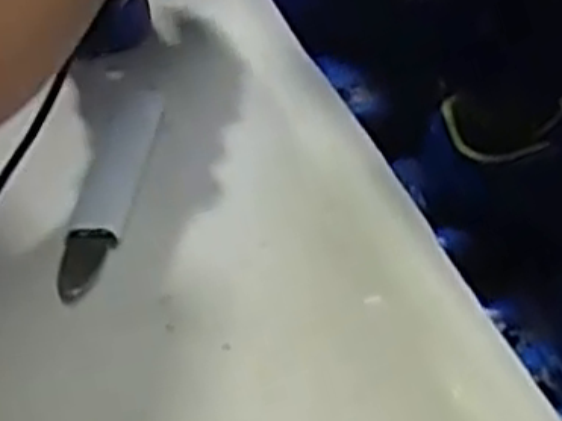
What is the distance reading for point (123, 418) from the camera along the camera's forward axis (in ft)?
1.504

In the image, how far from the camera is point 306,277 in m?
0.522

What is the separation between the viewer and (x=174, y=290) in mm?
518

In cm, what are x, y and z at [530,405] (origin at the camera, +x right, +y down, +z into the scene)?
(11.1, 8.6, 49.2)

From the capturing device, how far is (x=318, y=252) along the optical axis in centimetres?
54.2

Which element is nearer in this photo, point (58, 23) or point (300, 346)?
point (58, 23)

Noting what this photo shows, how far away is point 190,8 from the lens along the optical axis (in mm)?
700

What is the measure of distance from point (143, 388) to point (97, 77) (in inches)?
9.69

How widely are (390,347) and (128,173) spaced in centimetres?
17.8

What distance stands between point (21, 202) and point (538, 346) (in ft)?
0.917

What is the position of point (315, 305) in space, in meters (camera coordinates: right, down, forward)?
(0.016, 0.044, 0.510)

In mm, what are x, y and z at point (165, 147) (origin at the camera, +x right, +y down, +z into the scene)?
(-64, -35, 601)

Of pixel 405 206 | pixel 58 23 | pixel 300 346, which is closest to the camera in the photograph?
pixel 58 23

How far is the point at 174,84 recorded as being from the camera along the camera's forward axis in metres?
0.647

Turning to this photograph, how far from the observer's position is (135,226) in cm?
55.3

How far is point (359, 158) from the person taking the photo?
1.924 ft

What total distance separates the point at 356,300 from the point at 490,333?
6.4 centimetres

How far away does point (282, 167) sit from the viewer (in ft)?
1.965

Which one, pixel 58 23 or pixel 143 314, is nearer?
pixel 58 23

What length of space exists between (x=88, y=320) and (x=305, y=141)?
0.584 feet

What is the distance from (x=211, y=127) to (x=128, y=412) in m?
0.207

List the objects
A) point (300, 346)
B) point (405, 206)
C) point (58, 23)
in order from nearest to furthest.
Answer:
point (58, 23)
point (300, 346)
point (405, 206)

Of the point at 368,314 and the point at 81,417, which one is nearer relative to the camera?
the point at 81,417
